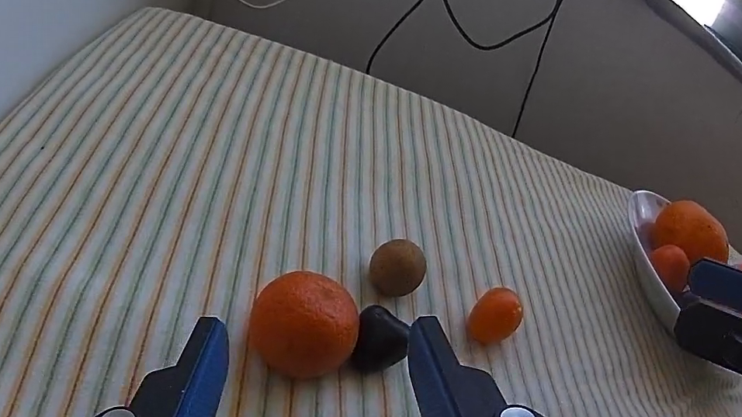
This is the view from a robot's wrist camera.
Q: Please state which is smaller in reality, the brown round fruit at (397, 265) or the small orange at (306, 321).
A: The brown round fruit
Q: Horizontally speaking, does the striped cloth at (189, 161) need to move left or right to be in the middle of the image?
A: Right
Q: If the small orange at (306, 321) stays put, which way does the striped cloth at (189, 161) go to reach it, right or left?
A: Right
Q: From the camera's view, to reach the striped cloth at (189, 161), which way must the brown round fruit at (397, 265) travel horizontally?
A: Left
